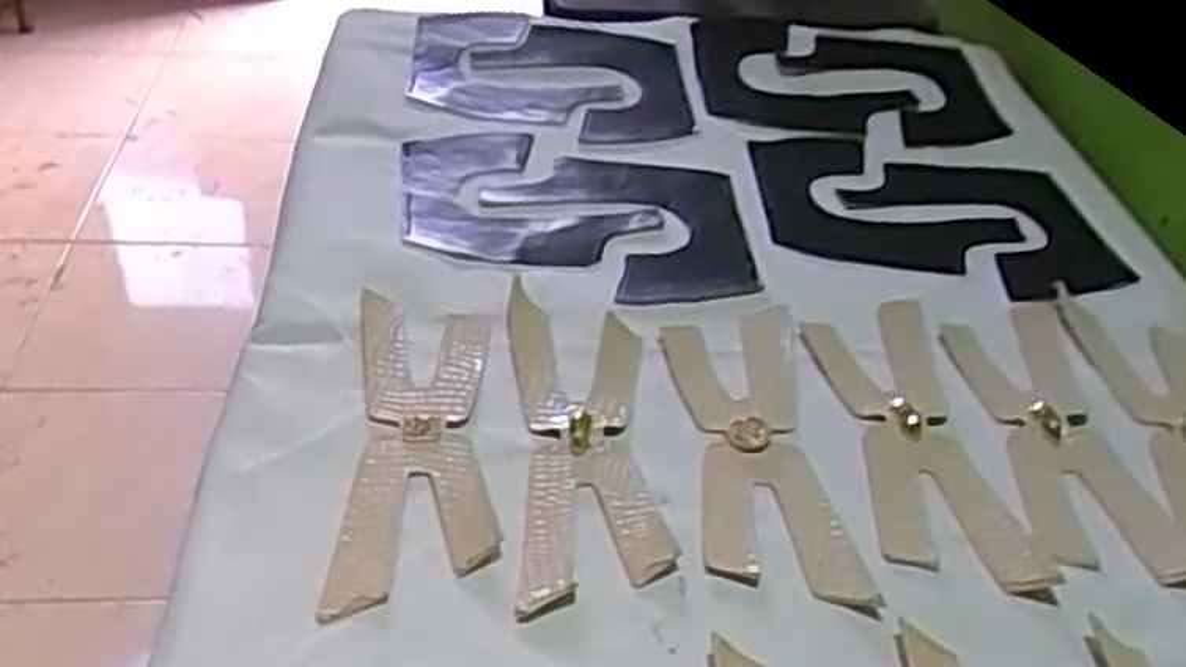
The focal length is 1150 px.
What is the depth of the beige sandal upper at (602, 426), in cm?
61.5
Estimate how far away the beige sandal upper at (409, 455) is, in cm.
60.6
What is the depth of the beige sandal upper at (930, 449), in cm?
62.8
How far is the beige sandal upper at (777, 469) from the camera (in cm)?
61.4
